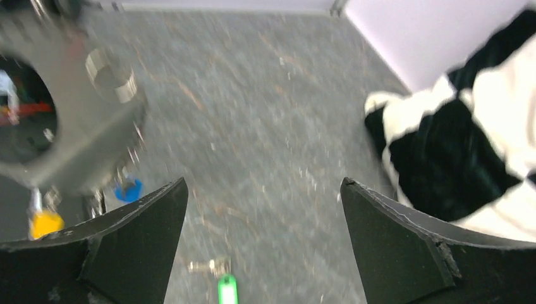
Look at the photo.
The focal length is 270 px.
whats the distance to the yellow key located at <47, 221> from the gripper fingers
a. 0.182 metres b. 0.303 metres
b

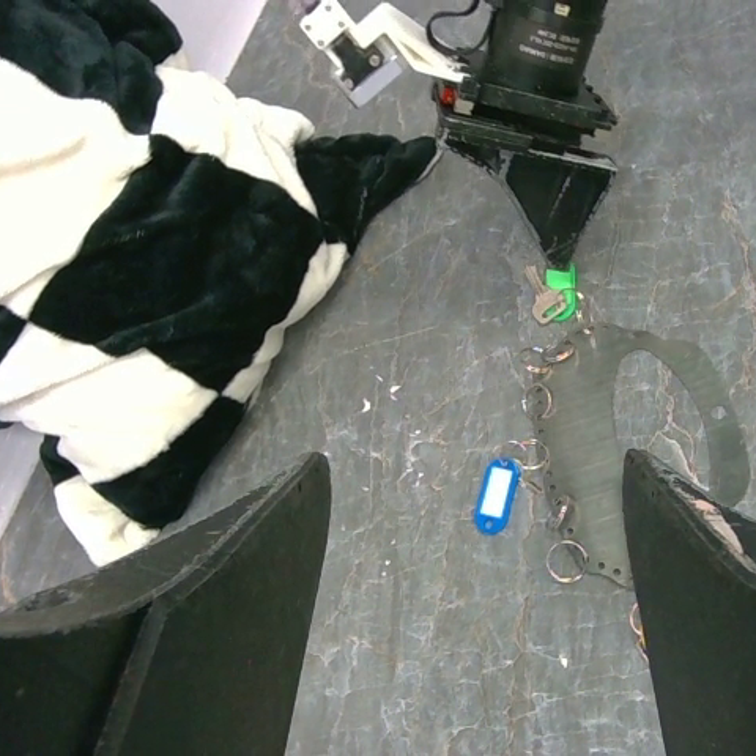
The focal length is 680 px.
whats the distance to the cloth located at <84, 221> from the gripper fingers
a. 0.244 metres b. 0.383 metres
b

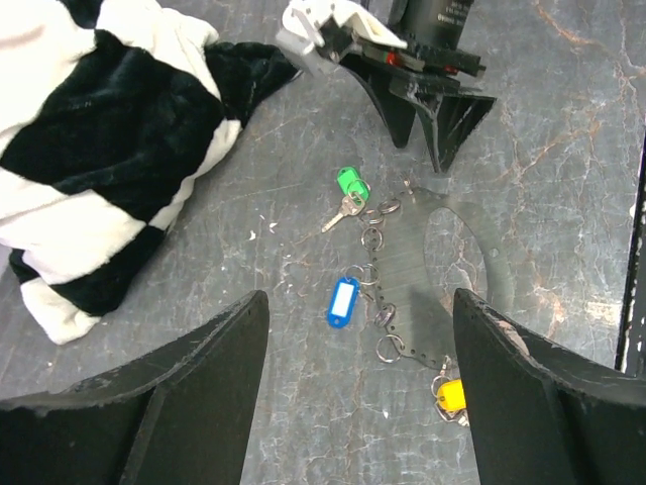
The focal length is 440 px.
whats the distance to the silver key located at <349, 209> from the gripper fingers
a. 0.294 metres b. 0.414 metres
a

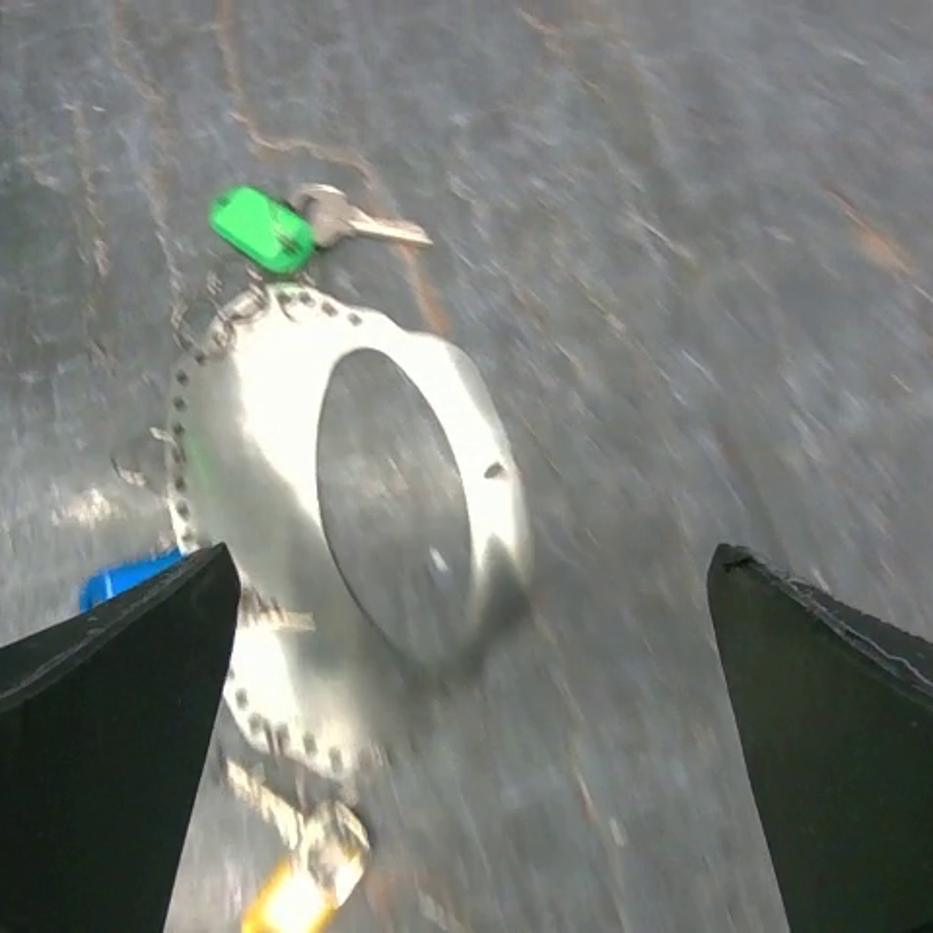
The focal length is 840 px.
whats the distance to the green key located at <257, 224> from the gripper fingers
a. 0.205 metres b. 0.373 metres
a

